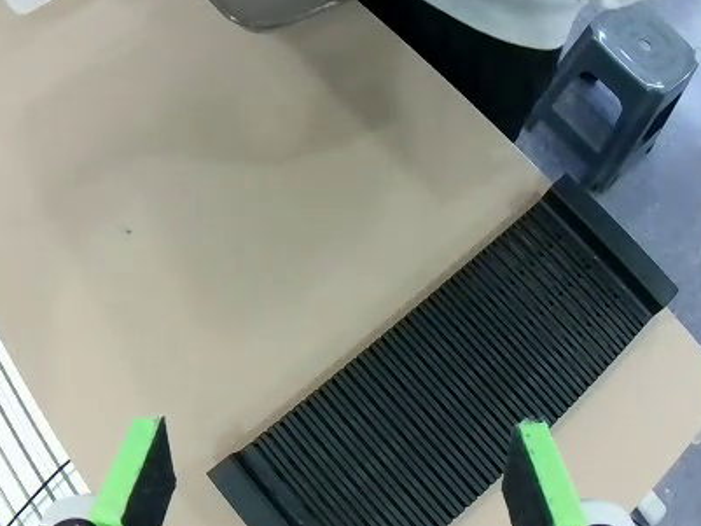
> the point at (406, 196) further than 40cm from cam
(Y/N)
Y
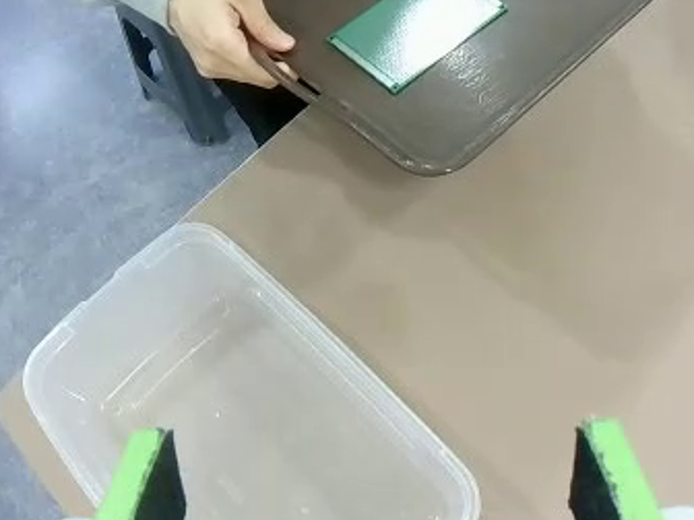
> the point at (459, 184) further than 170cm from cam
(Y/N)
N
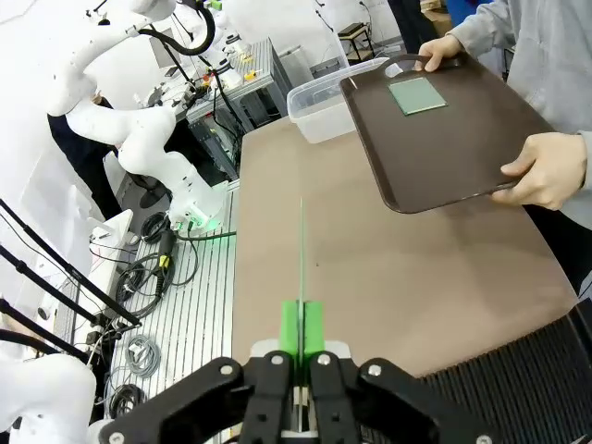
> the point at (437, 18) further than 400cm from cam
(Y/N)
N
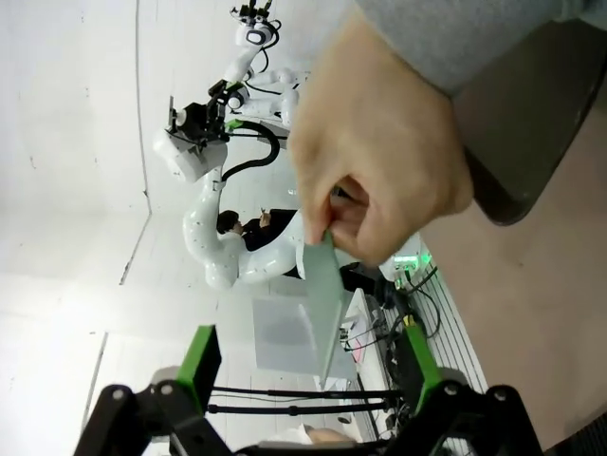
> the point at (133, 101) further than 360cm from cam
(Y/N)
N
